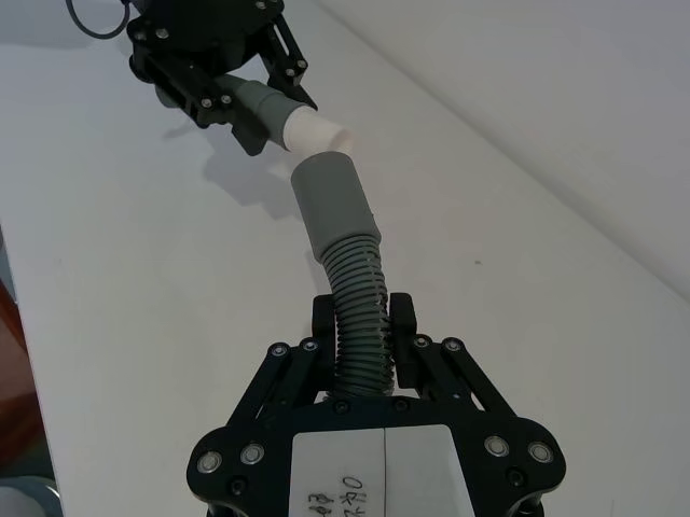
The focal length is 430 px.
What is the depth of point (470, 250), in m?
0.370
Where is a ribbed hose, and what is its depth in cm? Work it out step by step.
Position in the image: (353, 259)
Edges: (337, 318), (387, 314)
Span in the image = sqrt((387 - 337)^2 + (318 - 314)^2) = 50 px
Real span ≈ 1.9 cm
Depth = focal length * real span / span in the image = 430 * 1.9 / 50 = 16.3 cm
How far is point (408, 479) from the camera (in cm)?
9.8
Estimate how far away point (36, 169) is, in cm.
36.7
